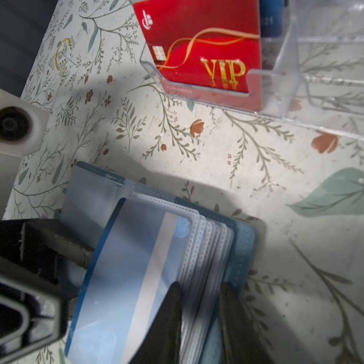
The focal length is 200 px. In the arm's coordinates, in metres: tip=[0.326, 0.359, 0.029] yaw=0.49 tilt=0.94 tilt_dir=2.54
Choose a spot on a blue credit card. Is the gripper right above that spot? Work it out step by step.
Blue credit card: pixel (129, 270)
Where the gripper would land: (199, 294)
Gap right in the image ≈ -0.035 m
Gap up in the image ≈ 0.009 m
Image right, in the arm's axes = (cos(yaw), sin(yaw)) = (cos(0.49), sin(0.49)) = (0.882, 0.471)
Image up, in the arm's axes = (-sin(yaw), cos(yaw)) = (-0.471, 0.882)
Move = gap right × image right + gap up × image up = -0.035 × (0.882, 0.471) + 0.009 × (-0.471, 0.882) = (-0.035, -0.009) m
Goal = tip + move = (0.326, 0.359) + (-0.035, -0.009) = (0.291, 0.350) m
Distance to move = √((-0.035)² + (-0.009)²) = 0.036 m
Lined up (within 0.02 m)? 0.036 ≥ 0.02, so no
